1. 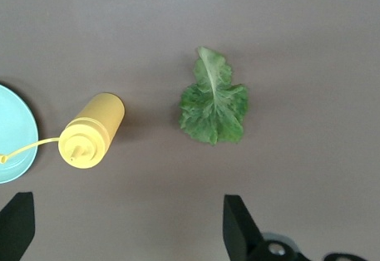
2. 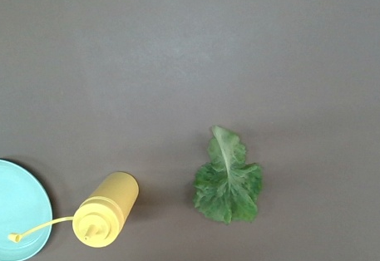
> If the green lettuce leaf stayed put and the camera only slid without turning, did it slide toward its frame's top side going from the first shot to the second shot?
yes
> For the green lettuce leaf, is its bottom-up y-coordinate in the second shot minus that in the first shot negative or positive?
negative
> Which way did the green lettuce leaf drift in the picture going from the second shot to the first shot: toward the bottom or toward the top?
toward the top
